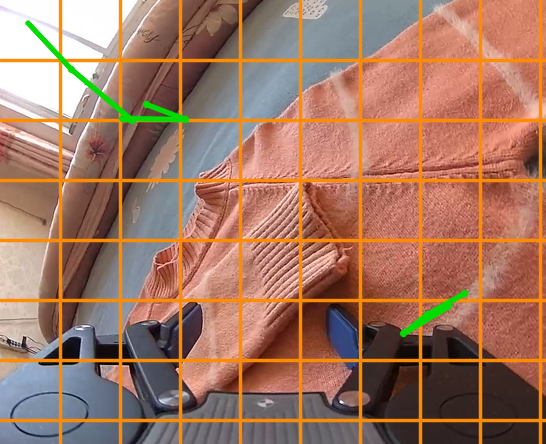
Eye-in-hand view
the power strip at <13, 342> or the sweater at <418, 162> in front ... the sweater
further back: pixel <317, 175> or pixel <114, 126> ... pixel <114, 126>
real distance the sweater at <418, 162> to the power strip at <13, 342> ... 207.8 centimeters
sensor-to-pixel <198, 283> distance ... 27.6 centimeters
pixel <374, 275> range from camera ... 13.7 centimeters
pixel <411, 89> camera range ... 16.0 centimeters
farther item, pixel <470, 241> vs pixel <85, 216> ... pixel <85, 216>
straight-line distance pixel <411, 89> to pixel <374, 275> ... 11.4 centimeters
